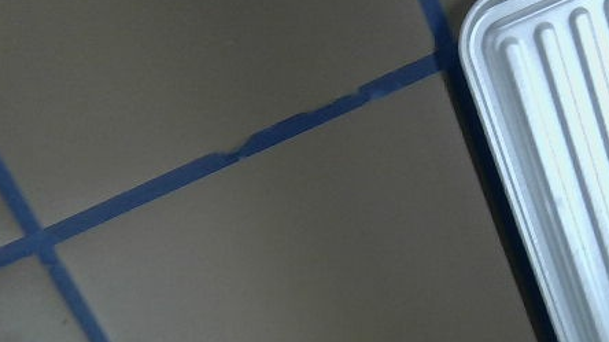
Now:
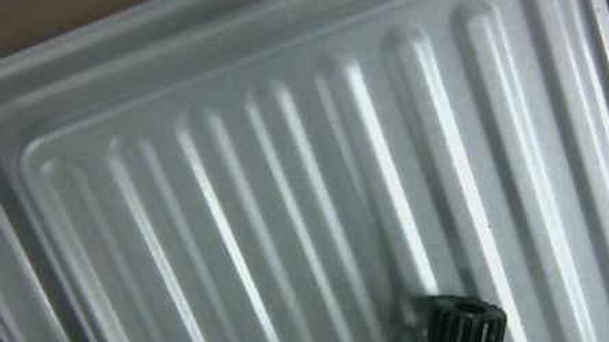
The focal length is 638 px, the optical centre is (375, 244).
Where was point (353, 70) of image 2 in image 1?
out of view
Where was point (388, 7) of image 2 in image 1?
out of view
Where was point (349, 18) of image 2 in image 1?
out of view
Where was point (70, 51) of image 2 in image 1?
out of view
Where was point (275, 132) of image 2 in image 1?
out of view
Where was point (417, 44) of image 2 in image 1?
out of view
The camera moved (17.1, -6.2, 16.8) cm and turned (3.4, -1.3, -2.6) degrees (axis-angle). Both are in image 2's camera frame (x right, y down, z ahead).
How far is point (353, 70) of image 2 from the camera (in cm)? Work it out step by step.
Match in image 1: out of view, so can't triangulate
Estimated depth ≈ 17.8 cm
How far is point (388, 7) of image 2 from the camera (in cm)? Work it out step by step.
Match in image 1: out of view, so can't triangulate
Estimated depth ≈ 17.5 cm
